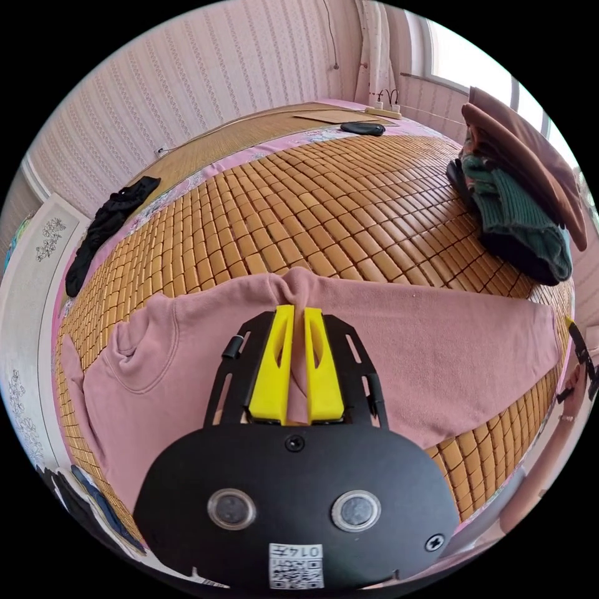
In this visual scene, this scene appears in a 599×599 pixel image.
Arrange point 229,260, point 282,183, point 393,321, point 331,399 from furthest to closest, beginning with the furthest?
point 282,183, point 229,260, point 393,321, point 331,399

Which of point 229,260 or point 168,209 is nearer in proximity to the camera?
point 229,260

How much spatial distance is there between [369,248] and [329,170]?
22.4 centimetres

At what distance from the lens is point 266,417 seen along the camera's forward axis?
60 millimetres

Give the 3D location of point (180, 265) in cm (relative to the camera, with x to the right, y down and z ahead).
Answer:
(-21.0, -7.0, 25.2)

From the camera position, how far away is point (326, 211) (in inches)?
9.99

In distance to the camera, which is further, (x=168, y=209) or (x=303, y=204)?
(x=168, y=209)

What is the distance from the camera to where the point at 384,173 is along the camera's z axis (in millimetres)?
292

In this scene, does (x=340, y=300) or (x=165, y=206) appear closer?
(x=340, y=300)

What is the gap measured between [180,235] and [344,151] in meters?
0.444

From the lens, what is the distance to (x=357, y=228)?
0.771 feet

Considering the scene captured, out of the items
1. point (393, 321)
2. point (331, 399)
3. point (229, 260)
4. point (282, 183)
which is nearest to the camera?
point (331, 399)

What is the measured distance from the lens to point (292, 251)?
0.231 meters

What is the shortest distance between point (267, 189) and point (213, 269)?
19.8cm

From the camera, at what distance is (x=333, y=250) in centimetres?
22.5

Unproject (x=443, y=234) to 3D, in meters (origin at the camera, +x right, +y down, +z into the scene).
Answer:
(0.235, -0.119, 0.221)

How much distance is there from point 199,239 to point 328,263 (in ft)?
0.758

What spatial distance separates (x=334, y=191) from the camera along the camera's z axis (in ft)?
0.890

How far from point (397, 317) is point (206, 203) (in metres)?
0.419

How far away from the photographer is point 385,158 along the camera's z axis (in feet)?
1.050

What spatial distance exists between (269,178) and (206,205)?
0.149 m

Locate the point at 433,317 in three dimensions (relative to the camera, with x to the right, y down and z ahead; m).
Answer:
(0.156, 0.013, 0.175)

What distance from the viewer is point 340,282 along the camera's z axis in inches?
7.80
